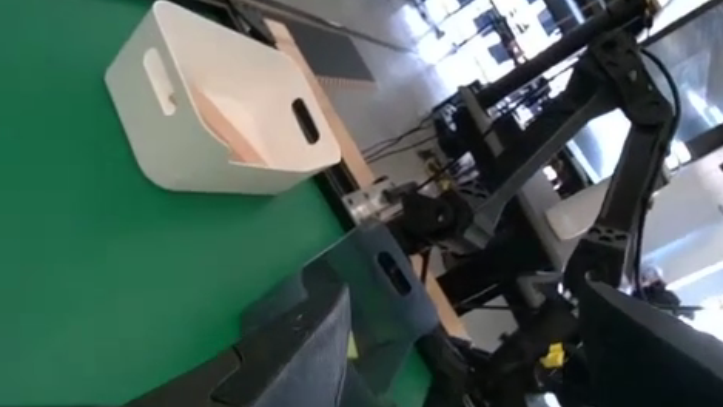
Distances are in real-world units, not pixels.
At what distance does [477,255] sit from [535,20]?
3.942 m

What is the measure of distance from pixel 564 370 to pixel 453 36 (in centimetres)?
463.9

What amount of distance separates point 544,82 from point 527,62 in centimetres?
5.7

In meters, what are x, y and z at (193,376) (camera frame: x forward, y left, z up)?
(0.069, 0.022, -0.023)

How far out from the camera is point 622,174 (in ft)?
1.613

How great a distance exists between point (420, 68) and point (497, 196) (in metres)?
4.434

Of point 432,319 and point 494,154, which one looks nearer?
point 432,319

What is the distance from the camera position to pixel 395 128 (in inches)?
140.68

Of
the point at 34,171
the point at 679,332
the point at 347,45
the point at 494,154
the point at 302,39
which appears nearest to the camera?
the point at 679,332

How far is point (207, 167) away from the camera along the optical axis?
16.70 inches

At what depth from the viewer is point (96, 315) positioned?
0.336 metres

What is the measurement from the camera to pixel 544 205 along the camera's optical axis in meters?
1.089

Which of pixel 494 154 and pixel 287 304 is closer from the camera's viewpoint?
pixel 287 304

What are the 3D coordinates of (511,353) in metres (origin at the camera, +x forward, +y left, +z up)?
(0.483, -0.151, -0.151)

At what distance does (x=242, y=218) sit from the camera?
0.498 metres

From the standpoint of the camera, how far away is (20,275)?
315mm

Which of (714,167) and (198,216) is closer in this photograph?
(198,216)

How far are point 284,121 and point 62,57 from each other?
0.210 metres

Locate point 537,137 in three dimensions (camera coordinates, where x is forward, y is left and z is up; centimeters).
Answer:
(57.3, -20.8, 7.7)

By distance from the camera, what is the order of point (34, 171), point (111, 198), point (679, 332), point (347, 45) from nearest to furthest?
point (679, 332) → point (34, 171) → point (111, 198) → point (347, 45)

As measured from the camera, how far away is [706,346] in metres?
0.067

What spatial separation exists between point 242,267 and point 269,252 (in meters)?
0.045

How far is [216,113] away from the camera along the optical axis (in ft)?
1.752
